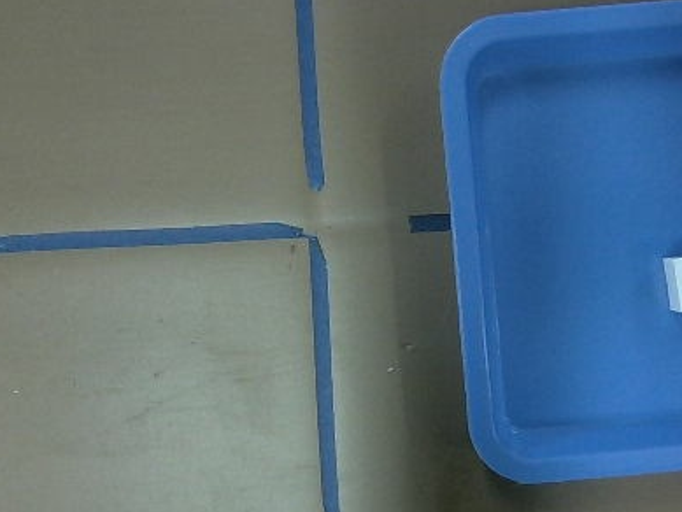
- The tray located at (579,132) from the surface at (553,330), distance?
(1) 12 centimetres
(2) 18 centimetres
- 1
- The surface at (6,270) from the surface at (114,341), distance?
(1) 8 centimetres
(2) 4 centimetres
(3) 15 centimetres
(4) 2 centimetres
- 1
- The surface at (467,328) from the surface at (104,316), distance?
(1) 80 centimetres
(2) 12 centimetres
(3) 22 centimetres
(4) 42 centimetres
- 3
